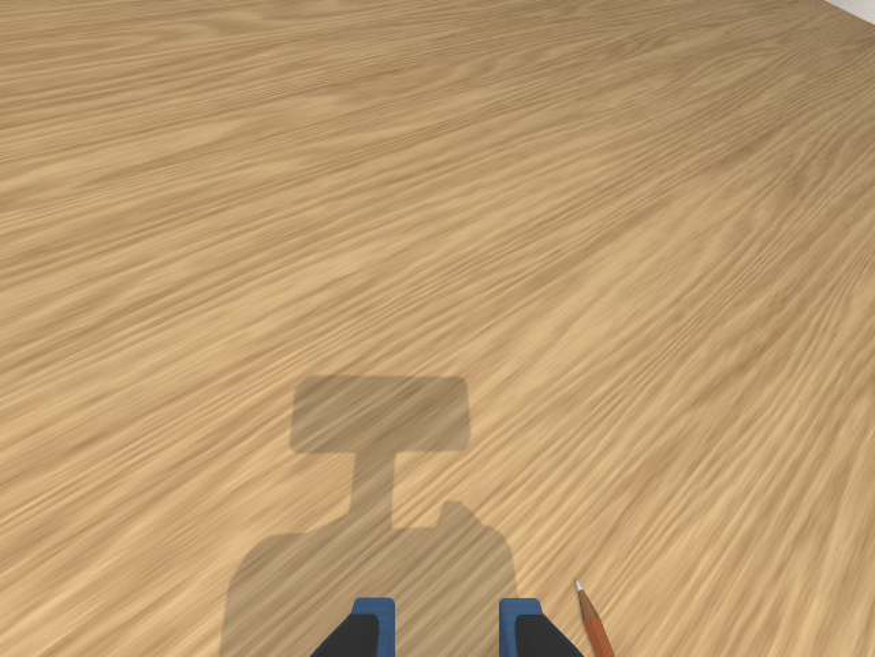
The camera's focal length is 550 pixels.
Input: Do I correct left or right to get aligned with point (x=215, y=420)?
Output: left
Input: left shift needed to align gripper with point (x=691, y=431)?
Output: no
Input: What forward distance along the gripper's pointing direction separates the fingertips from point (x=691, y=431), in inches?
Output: 6.9 in
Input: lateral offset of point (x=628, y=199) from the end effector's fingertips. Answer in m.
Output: right 0.133 m
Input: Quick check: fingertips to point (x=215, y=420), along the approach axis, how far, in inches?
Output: 4.9 in
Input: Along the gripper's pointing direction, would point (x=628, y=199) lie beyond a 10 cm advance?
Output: yes
